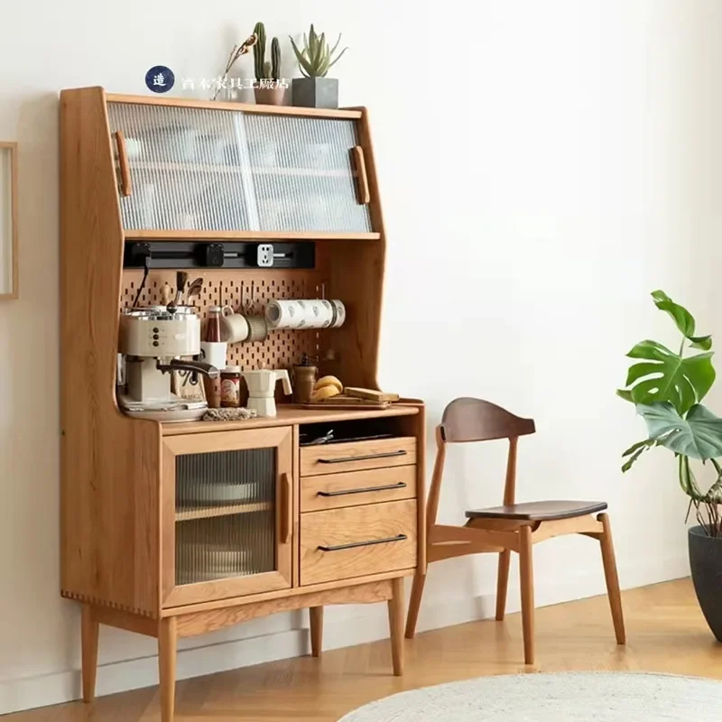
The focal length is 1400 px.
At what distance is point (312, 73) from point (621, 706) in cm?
207

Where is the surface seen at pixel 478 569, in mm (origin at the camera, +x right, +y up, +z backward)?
(426, -753, -5055)

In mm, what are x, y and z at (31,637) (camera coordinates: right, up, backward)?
(-925, -776, -3920)

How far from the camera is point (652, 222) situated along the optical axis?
5.56m

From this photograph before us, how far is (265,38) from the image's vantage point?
4.30 meters

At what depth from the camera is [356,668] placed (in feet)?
14.3

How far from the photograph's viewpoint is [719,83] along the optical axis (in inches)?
227

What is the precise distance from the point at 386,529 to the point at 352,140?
3.91 feet

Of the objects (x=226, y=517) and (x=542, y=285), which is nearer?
(x=226, y=517)

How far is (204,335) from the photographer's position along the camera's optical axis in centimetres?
411

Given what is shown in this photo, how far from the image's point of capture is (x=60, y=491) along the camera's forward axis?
3.96m

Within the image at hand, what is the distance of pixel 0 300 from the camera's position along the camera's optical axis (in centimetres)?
381

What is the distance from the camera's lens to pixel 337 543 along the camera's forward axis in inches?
158

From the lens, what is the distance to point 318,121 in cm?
420

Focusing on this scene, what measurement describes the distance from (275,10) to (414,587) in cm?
194

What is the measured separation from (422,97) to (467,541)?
4.95ft

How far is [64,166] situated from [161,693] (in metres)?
1.46

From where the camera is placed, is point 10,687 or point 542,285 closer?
point 10,687

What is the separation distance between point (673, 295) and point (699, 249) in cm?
25

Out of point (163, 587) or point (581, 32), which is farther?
point (581, 32)

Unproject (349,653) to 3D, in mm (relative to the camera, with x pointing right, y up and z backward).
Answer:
(-37, -951, -4535)
